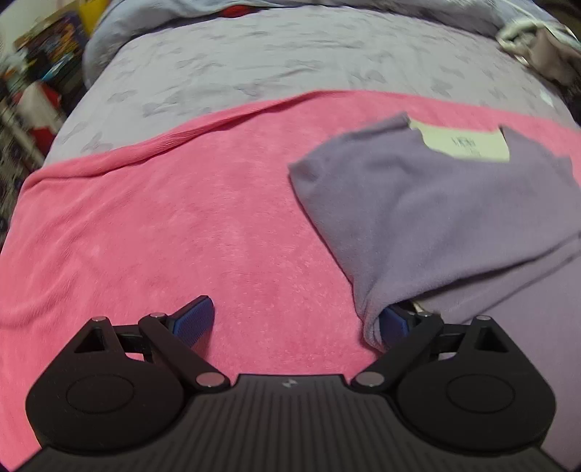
Input: For my depth test, please say which of the spot at (487, 142) and the pink blanket located at (163, 218) is the farther object.
Output: spot at (487, 142)
Input: how about the spot at (390, 23), is it farther than 100 cm from the camera
Answer yes or no.
Output: No.
Input: What's the camera depth reading for the spot at (461, 203)? (Unit: cm) Just the number.
Output: 16.8
Input: Next, the distance between the pink blanket located at (163, 218) and the spot at (81, 234). (Unit: cm) Just the number.
Output: 8.2
Input: Distance to the spot at (81, 234) exceeds distance to the spot at (376, 284) by how much? (Unit: cm) Just the number.
Output: 3.5
